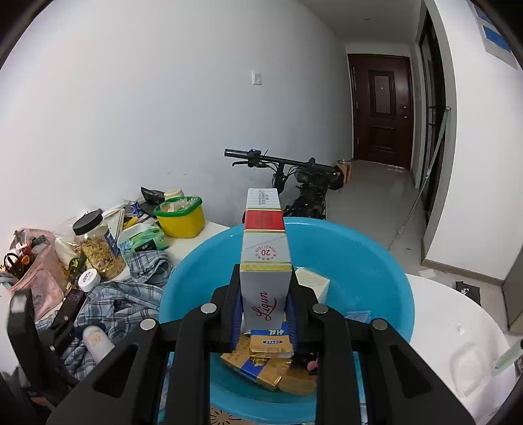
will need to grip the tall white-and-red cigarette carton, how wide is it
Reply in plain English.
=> From the image, the width of the tall white-and-red cigarette carton is estimated at 2.2 centimeters.
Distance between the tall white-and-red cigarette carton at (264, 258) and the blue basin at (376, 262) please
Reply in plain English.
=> The vector from the tall white-and-red cigarette carton to the blue basin has a length of 26.4 centimeters.
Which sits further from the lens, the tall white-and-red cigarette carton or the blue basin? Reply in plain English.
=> Of the pair the blue basin and the tall white-and-red cigarette carton, the one farther out is the blue basin.
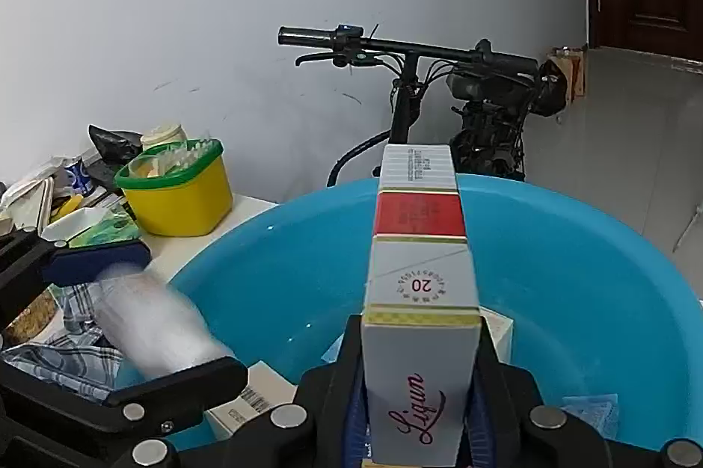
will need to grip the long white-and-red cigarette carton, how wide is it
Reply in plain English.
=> From the image, the width of the long white-and-red cigarette carton is estimated at 2.2 centimeters.
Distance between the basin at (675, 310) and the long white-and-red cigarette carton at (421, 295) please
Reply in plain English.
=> The vector from the basin to the long white-and-red cigarette carton has a length of 20.7 centimeters.
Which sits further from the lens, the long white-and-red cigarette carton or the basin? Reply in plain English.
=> Of the pair the basin and the long white-and-red cigarette carton, the one farther out is the basin.
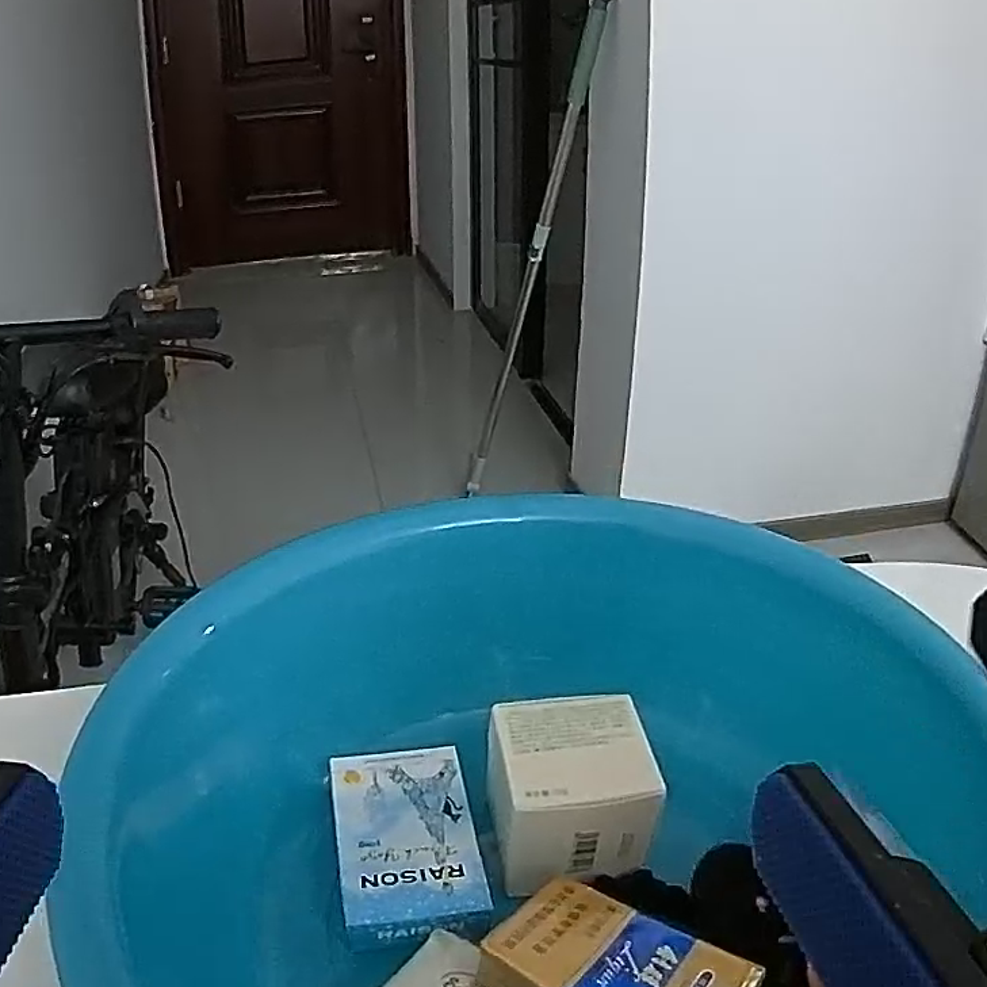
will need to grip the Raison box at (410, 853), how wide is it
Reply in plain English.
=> From the image, the width of the Raison box at (410, 853) is estimated at 5.6 centimeters.
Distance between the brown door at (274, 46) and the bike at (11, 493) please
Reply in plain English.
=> The vector from the brown door to the bike has a length of 346.0 centimeters.
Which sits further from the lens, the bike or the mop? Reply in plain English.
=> Of the pair the mop and the bike, the one farther out is the mop.
